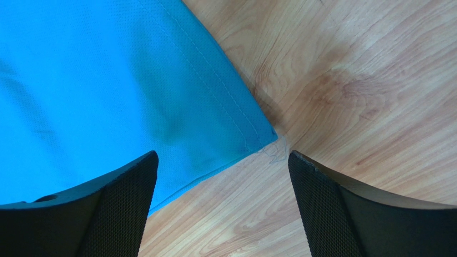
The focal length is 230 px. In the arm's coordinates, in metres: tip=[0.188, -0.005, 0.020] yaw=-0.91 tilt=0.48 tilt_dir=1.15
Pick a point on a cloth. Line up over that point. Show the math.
Cloth: at (122, 87)
Going straight down, the gripper lands at: (228, 146)
Gap right in the picture ≈ -0.074 m
Gap up in the picture ≈ 0.037 m
Picture right, in the arm's axes = (cos(yaw), sin(yaw)) = (cos(-0.91), sin(-0.91)) = (0.614, -0.790)
Picture up, in the arm's axes = (-sin(yaw), cos(yaw)) = (0.790, 0.614)
Move = gap right × picture right + gap up × picture up = -0.074 × (0.614, -0.790) + 0.037 × (0.790, 0.614) = (-0.016, 0.081) m
Goal = tip + move = (0.188, -0.005) + (-0.016, 0.081) = (0.172, 0.076) m
Length of the move = √((-0.016)² + 0.081²) = 0.083 m
Lined up to begin with (within 0.02 m)? 0.083 ≥ 0.02, so no
